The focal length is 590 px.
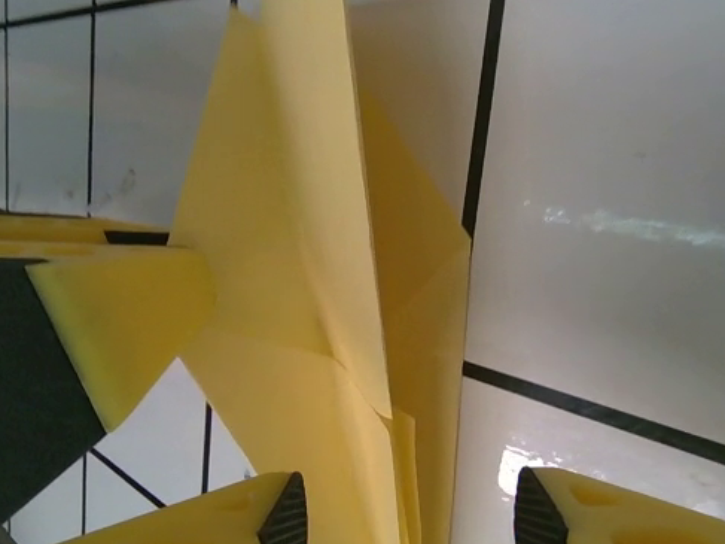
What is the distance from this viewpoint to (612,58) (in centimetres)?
11.6

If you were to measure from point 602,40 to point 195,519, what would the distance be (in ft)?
0.372

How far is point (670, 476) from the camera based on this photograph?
0.371ft

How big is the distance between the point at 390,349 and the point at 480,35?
0.264ft

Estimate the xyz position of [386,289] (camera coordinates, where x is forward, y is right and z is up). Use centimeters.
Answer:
(15.7, 0.7, -0.5)

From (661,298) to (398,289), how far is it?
6.5 cm

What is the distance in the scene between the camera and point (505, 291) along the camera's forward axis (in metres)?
0.136

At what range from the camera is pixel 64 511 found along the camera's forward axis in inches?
12.47

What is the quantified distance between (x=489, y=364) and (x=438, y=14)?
0.282 ft

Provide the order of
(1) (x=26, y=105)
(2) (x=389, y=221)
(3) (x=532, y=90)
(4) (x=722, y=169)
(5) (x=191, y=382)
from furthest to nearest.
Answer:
(1) (x=26, y=105)
(5) (x=191, y=382)
(2) (x=389, y=221)
(3) (x=532, y=90)
(4) (x=722, y=169)

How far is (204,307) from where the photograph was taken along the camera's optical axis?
145mm

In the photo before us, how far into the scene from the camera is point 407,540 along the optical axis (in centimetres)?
14.3

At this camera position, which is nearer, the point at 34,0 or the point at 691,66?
the point at 691,66

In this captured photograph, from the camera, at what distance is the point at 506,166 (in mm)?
133

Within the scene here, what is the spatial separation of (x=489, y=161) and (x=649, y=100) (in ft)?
0.122

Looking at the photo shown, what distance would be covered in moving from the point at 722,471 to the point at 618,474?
20 mm

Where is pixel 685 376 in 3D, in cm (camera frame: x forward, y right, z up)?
(11.0, 6.3, -2.0)

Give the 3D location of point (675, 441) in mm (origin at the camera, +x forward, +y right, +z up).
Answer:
(112, 62, -34)

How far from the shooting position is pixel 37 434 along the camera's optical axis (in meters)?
0.114

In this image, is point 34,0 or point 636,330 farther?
point 34,0

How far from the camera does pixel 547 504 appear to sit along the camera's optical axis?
7.5cm

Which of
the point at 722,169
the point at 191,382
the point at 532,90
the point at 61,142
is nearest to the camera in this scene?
the point at 722,169
